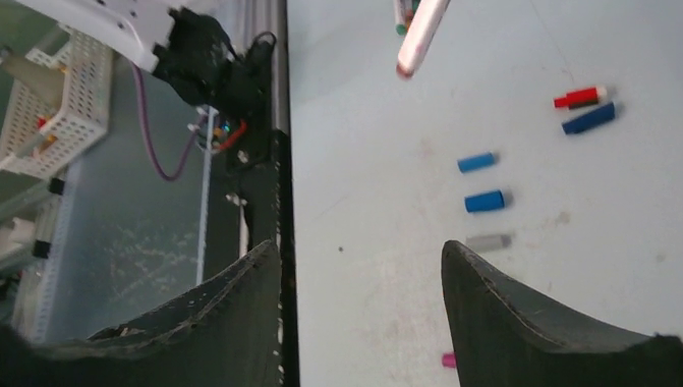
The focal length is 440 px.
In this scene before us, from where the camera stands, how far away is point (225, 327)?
89 mm

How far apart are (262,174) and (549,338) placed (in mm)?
500

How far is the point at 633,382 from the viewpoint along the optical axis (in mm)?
47

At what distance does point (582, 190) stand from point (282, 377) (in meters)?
0.326

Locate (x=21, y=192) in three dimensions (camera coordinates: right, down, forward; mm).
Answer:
(-616, -1, 867)

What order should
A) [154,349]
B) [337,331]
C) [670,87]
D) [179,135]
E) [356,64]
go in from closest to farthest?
[154,349]
[670,87]
[337,331]
[356,64]
[179,135]

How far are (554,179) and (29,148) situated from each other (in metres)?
0.842

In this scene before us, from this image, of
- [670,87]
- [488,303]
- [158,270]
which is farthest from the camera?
[158,270]

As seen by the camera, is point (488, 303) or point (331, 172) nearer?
point (488, 303)

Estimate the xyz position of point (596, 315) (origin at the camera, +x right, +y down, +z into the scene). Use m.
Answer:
(0.185, 0.088, 0.306)

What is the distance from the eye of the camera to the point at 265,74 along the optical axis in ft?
1.964

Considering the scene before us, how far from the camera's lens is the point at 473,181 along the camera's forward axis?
1.294 feet

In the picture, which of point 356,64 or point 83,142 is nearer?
point 356,64

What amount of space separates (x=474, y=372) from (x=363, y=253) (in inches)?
12.98

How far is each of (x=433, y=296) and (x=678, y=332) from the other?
17.6 cm

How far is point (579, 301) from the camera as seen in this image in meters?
0.315

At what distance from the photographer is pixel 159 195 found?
0.652 metres

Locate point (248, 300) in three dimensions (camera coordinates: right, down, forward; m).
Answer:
(-0.022, 0.026, 0.106)

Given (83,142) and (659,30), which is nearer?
(659,30)

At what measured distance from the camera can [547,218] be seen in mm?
348

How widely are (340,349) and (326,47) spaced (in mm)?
372

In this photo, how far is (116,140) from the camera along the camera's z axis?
783 mm

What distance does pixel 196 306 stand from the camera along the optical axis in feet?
0.297
